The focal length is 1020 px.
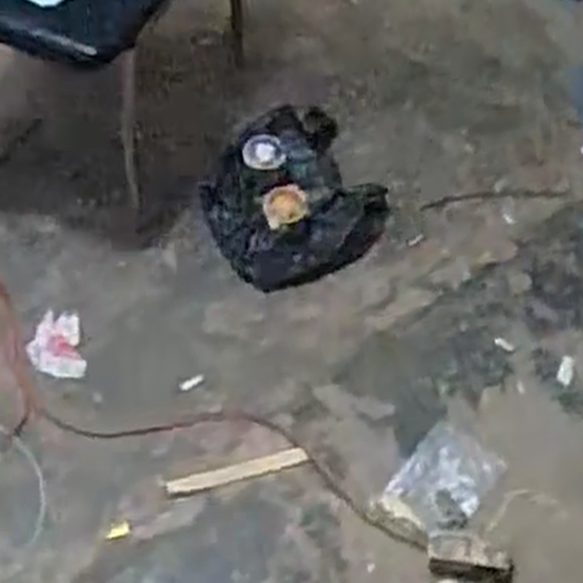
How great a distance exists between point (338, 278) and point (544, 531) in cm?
50.8

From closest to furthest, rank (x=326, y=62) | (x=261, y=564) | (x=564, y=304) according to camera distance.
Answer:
1. (x=261, y=564)
2. (x=564, y=304)
3. (x=326, y=62)

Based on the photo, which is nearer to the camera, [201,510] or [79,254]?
[201,510]

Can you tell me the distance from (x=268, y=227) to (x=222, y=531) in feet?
1.713

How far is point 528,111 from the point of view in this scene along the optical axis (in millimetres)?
1985

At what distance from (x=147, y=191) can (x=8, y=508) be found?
1.853 feet

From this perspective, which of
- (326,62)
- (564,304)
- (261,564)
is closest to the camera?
(261,564)

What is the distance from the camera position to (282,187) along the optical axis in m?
1.759

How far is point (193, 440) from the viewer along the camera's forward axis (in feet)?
5.243

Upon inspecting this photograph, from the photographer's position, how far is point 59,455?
1593 mm

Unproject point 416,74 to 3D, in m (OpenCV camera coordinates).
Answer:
(0.262, -0.455, 2.106)

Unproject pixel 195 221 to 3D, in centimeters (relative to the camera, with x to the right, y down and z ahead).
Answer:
(-16.6, -12.3, 177.3)

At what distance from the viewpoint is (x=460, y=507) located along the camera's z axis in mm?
1516

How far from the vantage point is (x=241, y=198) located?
176.2cm

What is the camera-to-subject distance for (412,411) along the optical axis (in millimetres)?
1611

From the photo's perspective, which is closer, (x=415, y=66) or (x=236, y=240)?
(x=236, y=240)

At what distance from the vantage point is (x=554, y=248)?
68.60 inches

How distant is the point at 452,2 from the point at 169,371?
1.053 meters

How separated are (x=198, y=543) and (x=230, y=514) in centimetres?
6.1

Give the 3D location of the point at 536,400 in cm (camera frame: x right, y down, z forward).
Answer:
(38.2, 16.8, 161.1)

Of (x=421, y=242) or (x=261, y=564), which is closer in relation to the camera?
(x=261, y=564)

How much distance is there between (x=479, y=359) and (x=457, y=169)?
0.371 metres

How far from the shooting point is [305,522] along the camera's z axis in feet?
4.957
